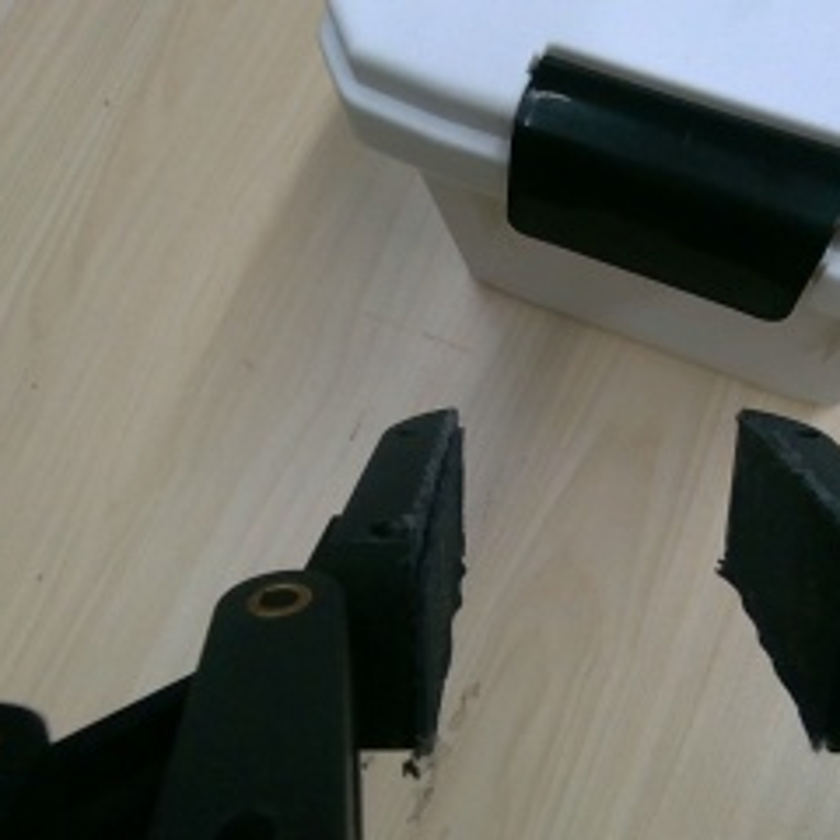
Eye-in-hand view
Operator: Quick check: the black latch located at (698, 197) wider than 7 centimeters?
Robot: No
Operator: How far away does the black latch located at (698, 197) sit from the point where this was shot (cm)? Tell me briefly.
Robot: Roughly 14.9 centimeters from the viewpoint.
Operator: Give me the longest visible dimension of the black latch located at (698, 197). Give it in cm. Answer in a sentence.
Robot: I'd guess 6.5 centimeters.
